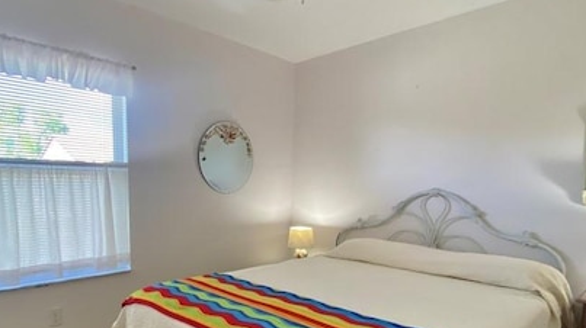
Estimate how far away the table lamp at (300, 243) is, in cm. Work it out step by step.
Edges: (300, 225), (300, 258)
Actual size: about 31.3 cm
Size in pixels = 258 - 225 = 33 px
Focal length: about 390 px
Depth = focal length * actual size / size in pixels = 390 * 31.3 / 33 = 369.9 cm
